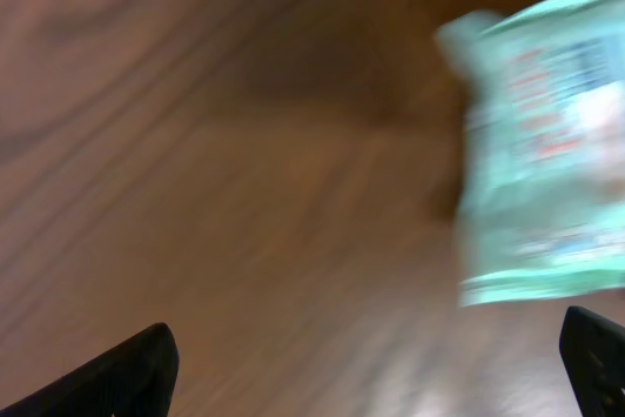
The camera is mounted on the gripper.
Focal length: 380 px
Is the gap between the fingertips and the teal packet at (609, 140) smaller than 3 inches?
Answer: nope
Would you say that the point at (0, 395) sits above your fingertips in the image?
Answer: nope
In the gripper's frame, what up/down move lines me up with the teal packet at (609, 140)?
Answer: up by 1.3 inches
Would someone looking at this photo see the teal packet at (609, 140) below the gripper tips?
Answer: nope
